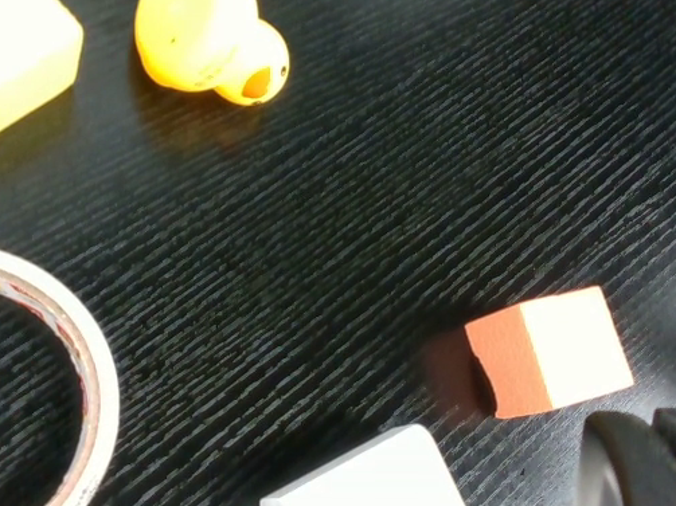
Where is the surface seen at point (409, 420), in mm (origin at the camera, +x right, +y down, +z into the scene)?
(25, 59, 284)

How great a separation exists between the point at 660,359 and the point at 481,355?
0.278 feet

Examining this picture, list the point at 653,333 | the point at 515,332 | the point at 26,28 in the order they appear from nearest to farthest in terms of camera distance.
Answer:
the point at 26,28
the point at 515,332
the point at 653,333

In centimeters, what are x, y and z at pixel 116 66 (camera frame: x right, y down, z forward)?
(-7.7, -6.5, 28.4)

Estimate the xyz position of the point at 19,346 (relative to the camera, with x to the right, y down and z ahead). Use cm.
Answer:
(-9.5, 2.8, 24.2)

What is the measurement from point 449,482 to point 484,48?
18.9cm

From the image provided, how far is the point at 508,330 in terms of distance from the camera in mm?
285

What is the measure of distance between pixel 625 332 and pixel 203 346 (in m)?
0.175

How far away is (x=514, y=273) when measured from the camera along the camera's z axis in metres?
0.320

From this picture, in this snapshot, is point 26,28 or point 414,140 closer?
point 26,28

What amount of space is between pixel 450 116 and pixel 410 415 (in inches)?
4.90

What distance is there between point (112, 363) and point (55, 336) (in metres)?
0.023

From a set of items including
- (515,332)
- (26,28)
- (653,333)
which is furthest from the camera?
(653,333)

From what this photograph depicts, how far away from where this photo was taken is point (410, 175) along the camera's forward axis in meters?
0.316

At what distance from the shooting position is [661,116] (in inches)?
14.90

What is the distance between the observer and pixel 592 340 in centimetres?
28.5

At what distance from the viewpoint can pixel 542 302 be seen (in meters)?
0.280

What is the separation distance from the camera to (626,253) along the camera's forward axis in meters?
0.345

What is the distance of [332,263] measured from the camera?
0.291 meters

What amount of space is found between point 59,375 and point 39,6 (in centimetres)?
11.1

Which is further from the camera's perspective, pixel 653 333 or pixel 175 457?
pixel 653 333

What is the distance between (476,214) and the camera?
0.322m
